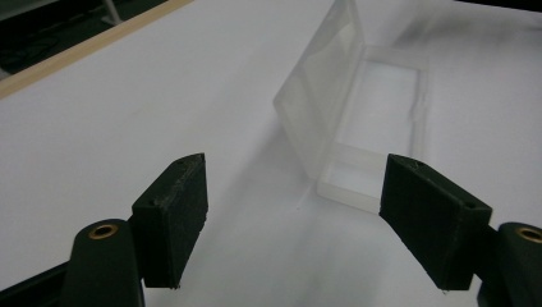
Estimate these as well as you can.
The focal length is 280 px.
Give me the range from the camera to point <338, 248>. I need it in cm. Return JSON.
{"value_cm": 19.5}
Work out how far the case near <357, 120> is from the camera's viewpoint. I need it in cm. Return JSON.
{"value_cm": 27.6}
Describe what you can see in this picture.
Two black gripper fingers reach in from the sides over a white surface, where a clear, rectangular hinged box sits with its lid open.
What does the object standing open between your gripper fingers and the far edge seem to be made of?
Translucent plastic
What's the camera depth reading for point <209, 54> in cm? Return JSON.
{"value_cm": 36.7}
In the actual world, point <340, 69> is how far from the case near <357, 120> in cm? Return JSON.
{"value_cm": 5.3}
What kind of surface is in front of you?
It is a plain white, flat surface, like a tabletop.
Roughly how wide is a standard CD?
About 12 centimetres
